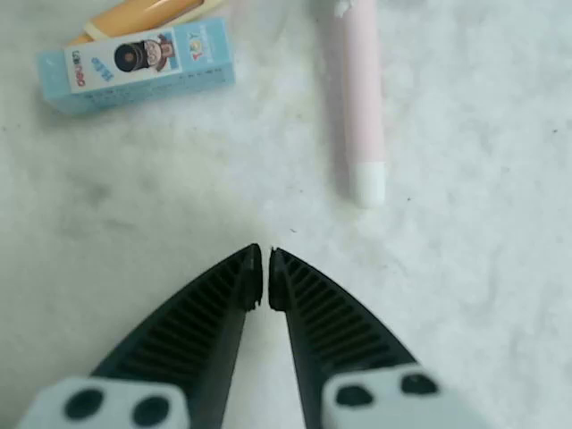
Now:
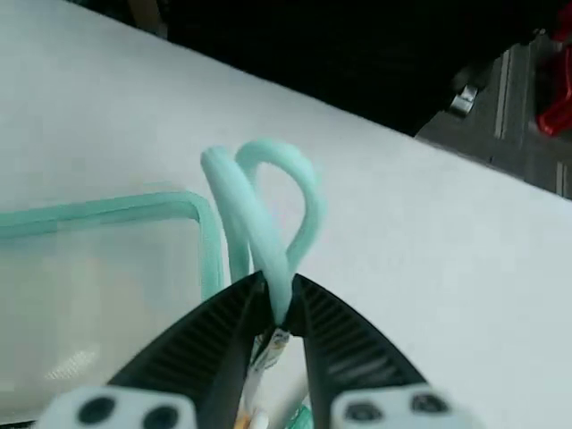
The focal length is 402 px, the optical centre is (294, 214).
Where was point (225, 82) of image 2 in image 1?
out of view
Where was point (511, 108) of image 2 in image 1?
out of view
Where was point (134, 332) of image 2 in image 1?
out of view
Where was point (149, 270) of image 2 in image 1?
out of view
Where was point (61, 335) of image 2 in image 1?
out of view
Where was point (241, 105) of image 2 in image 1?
out of view
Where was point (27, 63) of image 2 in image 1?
out of view
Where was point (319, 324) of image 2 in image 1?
on the gripper
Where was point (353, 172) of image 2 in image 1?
out of view
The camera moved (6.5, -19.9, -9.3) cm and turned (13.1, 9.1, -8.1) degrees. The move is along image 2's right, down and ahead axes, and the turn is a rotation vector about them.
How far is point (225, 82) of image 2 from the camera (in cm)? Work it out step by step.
Same point in image 1: out of view, so can't triangulate
Estimated depth ≈ 34.1 cm
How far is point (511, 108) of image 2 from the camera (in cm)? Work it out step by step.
Same point in image 1: out of view, so can't triangulate
Estimated depth ≈ 138.1 cm
